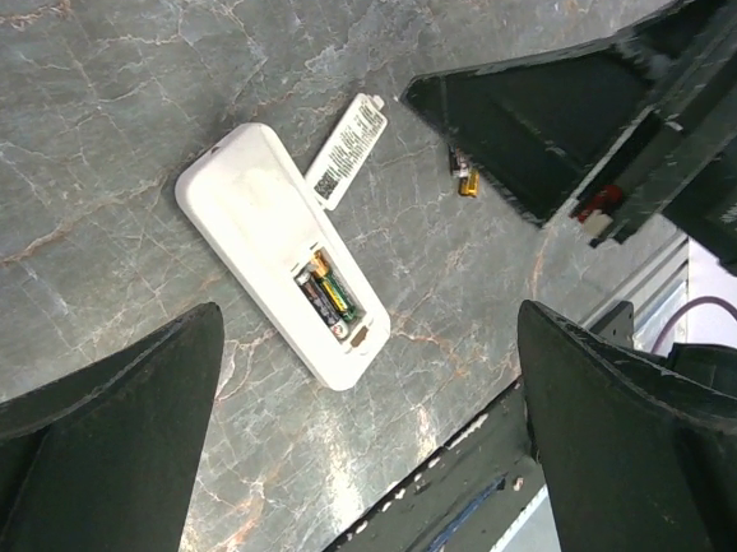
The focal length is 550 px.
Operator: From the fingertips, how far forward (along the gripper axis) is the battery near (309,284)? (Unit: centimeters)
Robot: 6.2 cm or so.
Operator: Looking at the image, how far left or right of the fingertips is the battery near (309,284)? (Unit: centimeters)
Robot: 2.7 cm to the left.
